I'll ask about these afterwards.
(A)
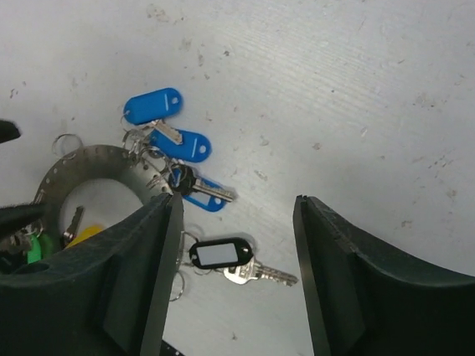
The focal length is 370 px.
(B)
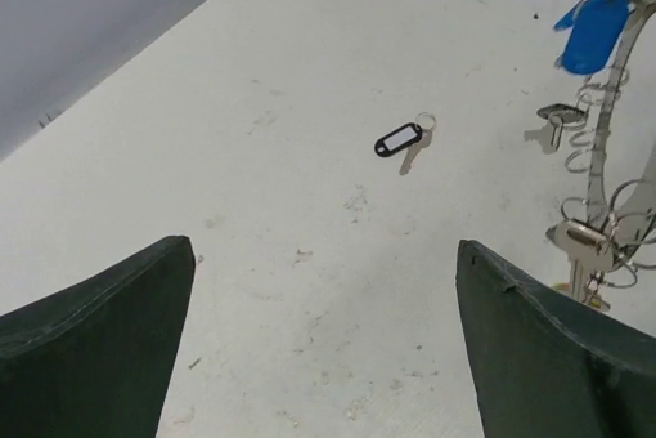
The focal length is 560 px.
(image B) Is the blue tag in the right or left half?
right
